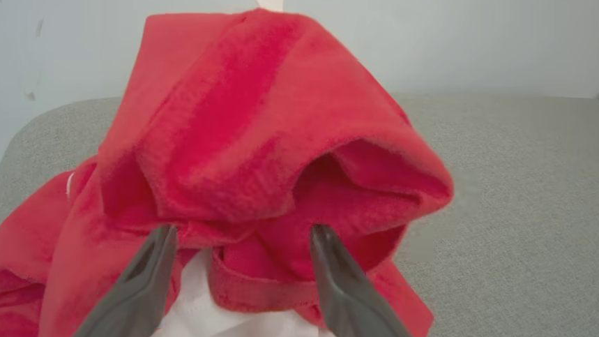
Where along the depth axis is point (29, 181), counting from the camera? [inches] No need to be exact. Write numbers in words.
nine inches
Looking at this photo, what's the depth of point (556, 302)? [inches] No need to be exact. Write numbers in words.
nine inches
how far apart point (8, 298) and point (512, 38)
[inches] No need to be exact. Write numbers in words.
twenty-eight inches
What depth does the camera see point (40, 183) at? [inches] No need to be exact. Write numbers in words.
eight inches
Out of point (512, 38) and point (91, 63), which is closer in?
point (91, 63)
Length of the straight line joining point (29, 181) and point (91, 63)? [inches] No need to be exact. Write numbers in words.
ten inches
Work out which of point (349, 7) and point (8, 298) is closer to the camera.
point (8, 298)
